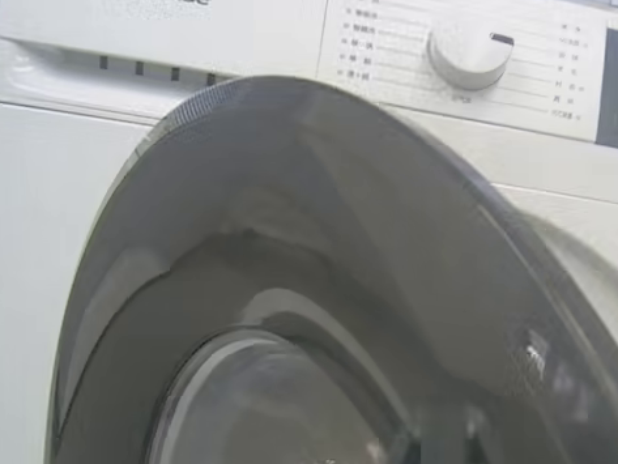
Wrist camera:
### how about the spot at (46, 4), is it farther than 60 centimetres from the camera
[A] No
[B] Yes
[A] No

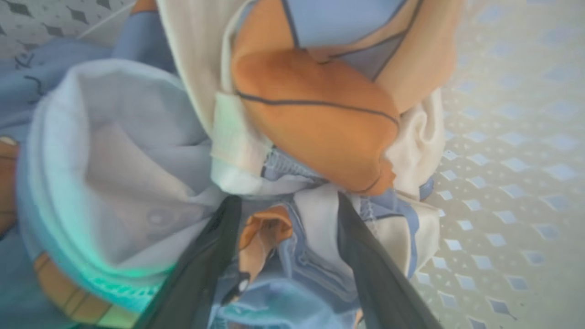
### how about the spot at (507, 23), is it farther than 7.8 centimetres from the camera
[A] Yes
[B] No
[A] Yes

